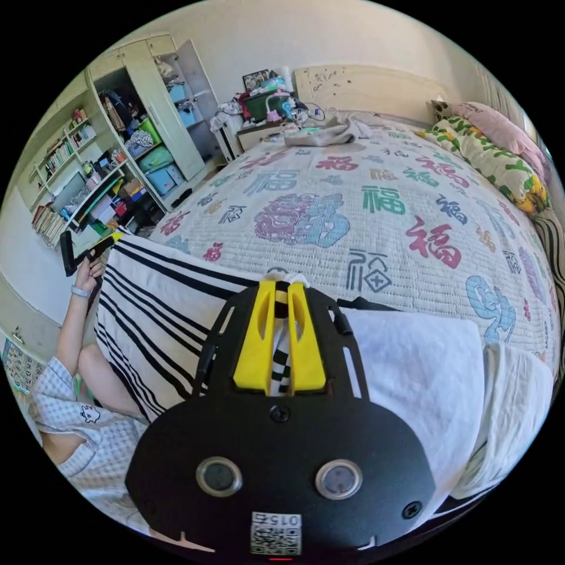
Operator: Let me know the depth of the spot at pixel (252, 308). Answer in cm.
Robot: 9.3 cm.
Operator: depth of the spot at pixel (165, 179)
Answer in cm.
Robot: 148.3 cm.
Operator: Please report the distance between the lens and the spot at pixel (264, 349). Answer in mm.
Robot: 71 mm.
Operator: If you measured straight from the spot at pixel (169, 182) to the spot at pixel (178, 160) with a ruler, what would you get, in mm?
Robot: 290 mm.
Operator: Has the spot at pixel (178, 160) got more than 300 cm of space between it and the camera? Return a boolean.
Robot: False
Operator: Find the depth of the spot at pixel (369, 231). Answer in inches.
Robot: 8.7 in.
